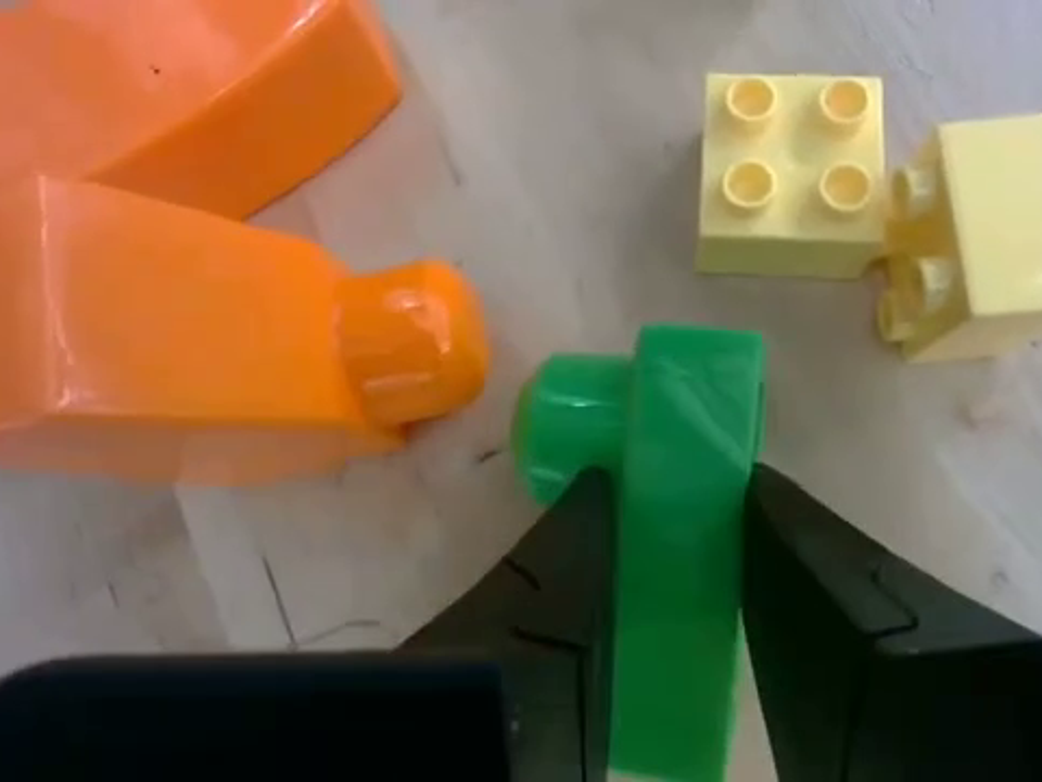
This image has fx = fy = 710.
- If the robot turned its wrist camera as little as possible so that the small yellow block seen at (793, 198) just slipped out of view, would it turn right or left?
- left
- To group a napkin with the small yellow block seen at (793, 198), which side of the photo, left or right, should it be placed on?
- right
